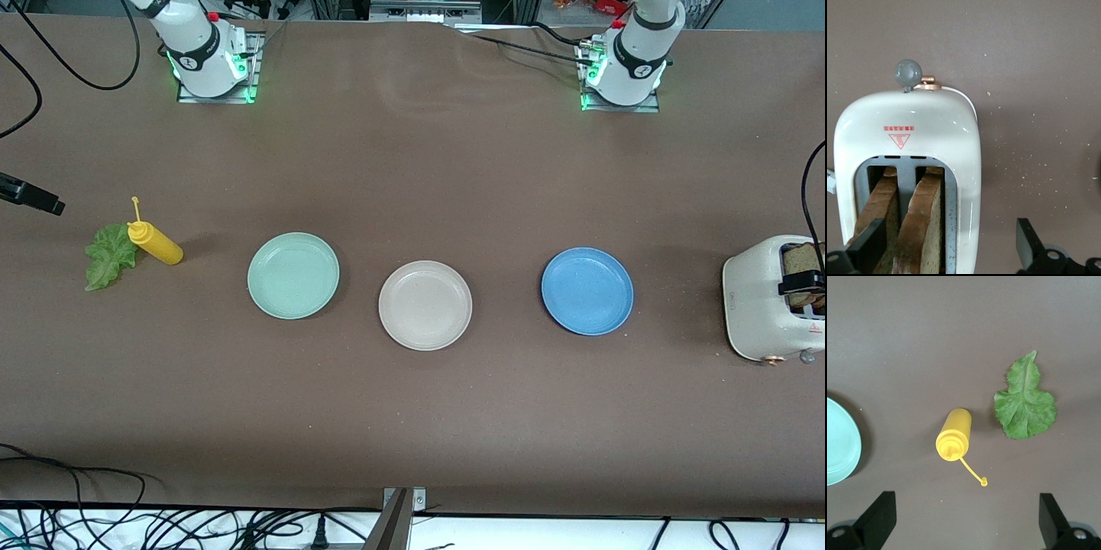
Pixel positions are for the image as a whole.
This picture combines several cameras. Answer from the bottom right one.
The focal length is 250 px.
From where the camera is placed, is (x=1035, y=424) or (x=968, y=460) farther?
(x=968, y=460)

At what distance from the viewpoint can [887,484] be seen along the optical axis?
21.29 inches

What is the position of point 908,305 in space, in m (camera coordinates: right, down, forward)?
(-0.097, -0.189, 0.438)

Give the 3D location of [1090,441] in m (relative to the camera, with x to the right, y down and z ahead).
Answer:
(0.262, 0.058, 0.484)

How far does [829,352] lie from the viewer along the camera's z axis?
1.543 feet

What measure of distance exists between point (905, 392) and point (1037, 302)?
0.295 m

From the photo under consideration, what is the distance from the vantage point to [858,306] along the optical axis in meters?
0.444

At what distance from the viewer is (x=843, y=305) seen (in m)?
0.446

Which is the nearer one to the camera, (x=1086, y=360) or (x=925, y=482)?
(x=1086, y=360)

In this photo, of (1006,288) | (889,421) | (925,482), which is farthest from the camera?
(925,482)

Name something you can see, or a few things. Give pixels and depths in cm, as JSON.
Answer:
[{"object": "leaf", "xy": [1025, 399], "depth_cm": 45.9}]

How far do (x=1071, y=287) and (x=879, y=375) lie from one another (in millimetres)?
383

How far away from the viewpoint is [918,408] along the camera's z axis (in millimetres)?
489

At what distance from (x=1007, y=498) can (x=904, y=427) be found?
26.8 centimetres

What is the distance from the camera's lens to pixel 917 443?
50.9cm

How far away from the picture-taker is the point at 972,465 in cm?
51.6

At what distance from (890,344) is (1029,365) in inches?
10.13

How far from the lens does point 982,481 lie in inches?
14.65
